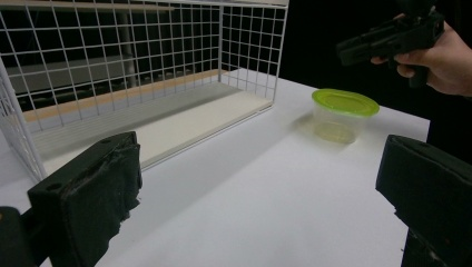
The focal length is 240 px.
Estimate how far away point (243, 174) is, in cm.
30.7
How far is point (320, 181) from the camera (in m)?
0.30
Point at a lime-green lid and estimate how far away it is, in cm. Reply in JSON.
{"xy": [344, 102], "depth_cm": 39.0}
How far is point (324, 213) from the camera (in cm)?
25.8
